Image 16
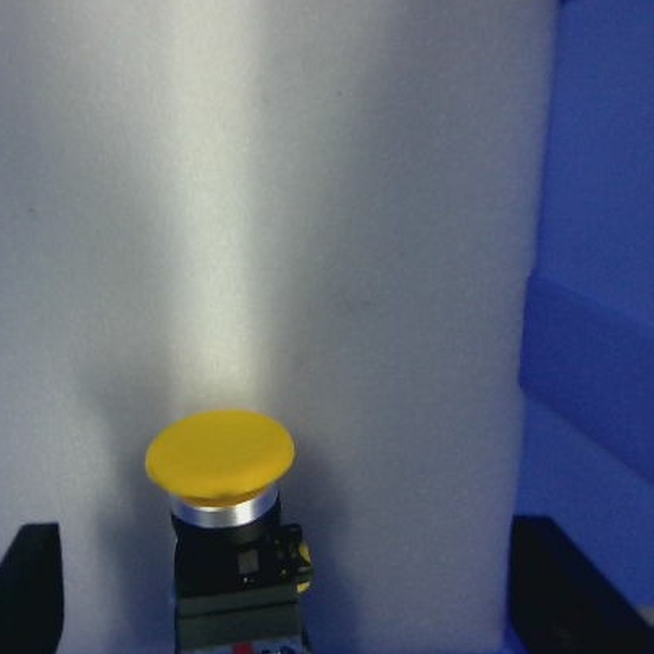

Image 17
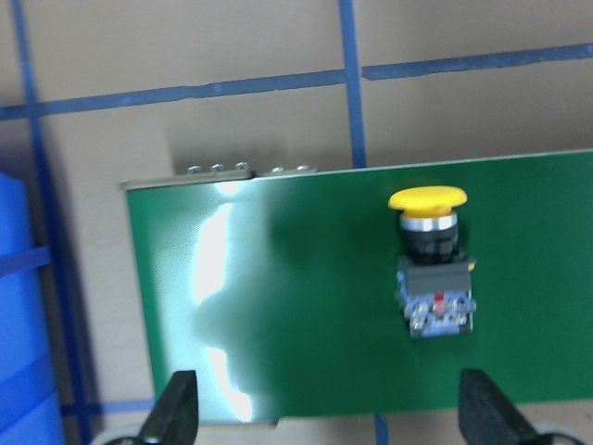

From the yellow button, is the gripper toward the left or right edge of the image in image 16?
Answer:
right
